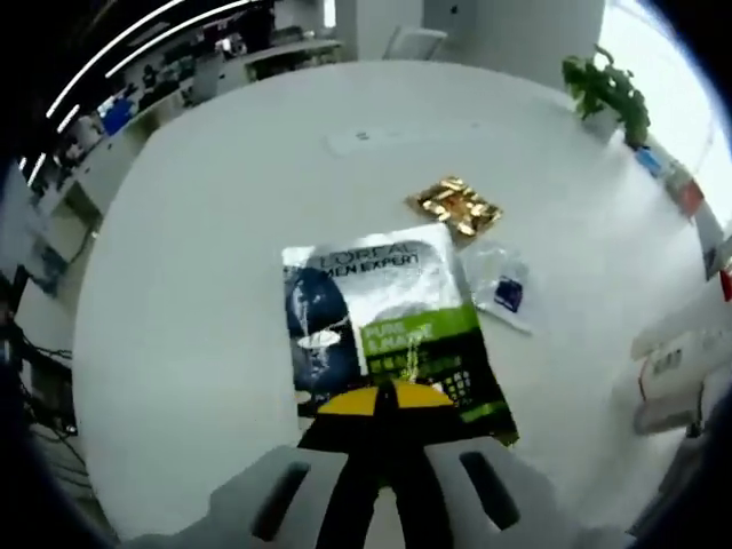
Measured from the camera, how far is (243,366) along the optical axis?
12.7 cm

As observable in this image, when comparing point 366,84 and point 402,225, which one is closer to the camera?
point 402,225

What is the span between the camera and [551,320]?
142mm

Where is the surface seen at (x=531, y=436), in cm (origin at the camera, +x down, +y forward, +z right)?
(10.3, 10.3, 10.1)

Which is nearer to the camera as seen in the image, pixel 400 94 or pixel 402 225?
pixel 402 225

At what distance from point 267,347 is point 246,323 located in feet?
0.08

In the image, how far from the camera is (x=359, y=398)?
95 millimetres

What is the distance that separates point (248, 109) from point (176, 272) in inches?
14.87

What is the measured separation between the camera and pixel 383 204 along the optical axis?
7.63 inches

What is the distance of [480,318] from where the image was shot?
0.474 feet

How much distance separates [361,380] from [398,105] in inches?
14.72

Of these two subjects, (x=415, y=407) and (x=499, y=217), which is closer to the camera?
(x=415, y=407)

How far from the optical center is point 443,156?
0.769ft

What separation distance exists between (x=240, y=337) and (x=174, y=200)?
216 millimetres

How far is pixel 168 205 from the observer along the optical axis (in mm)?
209

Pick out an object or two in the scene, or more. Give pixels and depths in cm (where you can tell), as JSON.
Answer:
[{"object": "table", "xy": [206, 252], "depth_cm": 17.1}, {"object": "flat mask packet", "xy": [383, 332]}]

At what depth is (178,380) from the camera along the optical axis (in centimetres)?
11.7

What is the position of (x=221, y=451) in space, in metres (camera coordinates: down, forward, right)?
(0.109, 0.097, -0.092)
